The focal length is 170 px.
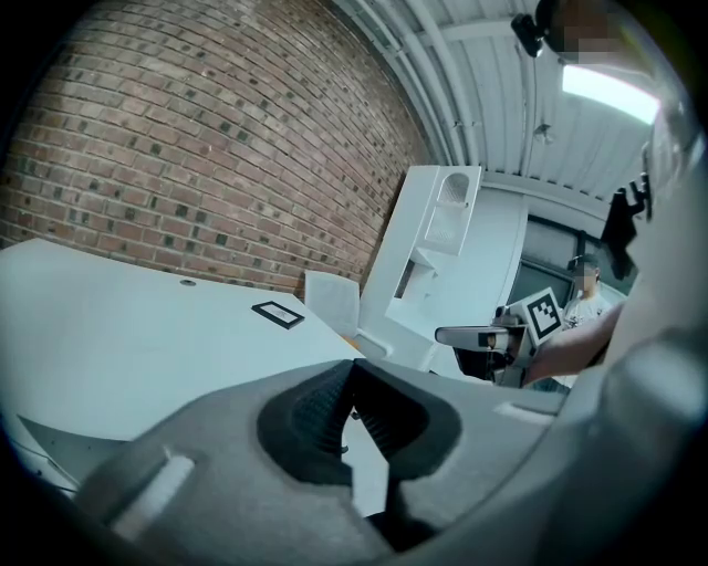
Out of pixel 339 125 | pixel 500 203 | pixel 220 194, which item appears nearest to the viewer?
pixel 220 194

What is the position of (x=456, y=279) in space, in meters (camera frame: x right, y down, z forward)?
(1.269, -0.004, 1.874)

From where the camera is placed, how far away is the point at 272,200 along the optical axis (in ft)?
2.125

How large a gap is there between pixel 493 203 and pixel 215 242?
2.915m

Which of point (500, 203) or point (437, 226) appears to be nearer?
point (437, 226)

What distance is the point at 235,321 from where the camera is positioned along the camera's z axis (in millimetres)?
396

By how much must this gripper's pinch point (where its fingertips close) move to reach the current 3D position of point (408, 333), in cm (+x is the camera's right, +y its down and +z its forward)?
(33.1, 27.8, 86.2)

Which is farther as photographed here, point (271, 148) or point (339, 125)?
point (339, 125)

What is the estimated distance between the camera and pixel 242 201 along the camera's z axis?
1.846ft

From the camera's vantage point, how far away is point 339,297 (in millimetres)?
1019

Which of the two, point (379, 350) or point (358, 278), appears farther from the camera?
point (358, 278)

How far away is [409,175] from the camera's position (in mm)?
1150

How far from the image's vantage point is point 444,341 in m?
0.223

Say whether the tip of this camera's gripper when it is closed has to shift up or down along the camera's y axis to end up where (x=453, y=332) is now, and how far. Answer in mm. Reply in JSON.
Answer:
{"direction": "down", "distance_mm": 24}

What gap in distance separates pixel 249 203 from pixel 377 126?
965mm

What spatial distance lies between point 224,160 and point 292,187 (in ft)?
1.023

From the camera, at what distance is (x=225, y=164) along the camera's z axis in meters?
0.458

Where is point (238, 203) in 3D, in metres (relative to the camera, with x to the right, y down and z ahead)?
(-0.456, -0.300, 0.553)

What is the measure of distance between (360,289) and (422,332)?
54.9cm

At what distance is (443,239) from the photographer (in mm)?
951

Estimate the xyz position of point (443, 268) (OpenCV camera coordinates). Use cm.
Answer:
(111.6, -14.2, 193.5)

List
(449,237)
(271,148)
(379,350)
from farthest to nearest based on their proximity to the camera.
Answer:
(379,350)
(449,237)
(271,148)

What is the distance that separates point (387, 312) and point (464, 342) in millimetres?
907

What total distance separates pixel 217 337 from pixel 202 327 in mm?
49

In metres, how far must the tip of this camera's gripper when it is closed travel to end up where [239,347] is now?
0.347

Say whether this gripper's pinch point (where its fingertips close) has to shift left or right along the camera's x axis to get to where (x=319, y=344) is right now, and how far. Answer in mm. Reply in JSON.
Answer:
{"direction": "left", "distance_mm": 111}

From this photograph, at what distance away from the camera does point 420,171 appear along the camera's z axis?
109.4 centimetres
